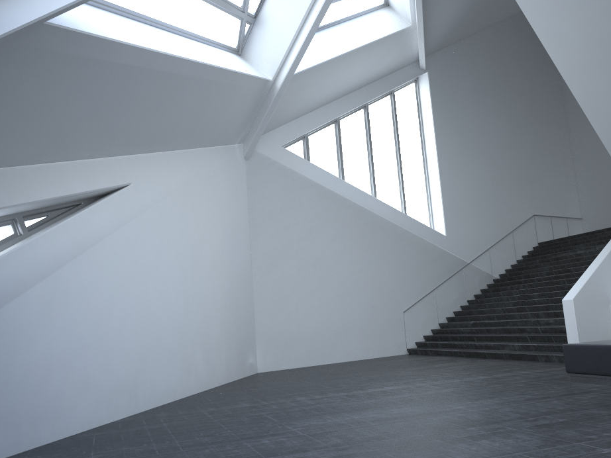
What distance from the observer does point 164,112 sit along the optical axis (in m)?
10.1

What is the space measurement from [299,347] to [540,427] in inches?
403

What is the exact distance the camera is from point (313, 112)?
17.4 meters

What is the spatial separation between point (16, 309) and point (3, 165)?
5.85 ft

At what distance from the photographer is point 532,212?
2289 cm

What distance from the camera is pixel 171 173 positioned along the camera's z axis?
11.2 metres

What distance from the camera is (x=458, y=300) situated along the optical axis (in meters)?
19.6

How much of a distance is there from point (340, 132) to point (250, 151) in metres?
4.07

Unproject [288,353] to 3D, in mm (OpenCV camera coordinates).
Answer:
(-445, 3285, 15461)

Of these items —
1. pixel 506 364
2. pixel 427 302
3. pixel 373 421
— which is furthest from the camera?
pixel 427 302

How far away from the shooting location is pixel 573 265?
17.7 metres

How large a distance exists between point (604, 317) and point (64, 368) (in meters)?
10.8

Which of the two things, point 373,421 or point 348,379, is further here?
point 348,379

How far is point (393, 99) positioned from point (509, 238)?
6798mm

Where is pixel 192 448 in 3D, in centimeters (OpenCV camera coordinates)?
(-115, 224, 600)

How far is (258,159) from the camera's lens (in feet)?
52.3

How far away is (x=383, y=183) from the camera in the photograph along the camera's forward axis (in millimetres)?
19368

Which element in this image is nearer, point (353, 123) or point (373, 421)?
point (373, 421)

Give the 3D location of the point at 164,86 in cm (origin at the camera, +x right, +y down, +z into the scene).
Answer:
(-225, -228, 936)

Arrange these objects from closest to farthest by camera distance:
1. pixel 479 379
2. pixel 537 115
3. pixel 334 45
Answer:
pixel 479 379 < pixel 334 45 < pixel 537 115

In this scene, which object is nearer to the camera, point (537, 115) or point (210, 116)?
point (210, 116)

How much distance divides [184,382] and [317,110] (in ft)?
31.5

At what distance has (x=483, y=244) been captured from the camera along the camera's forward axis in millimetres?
20840
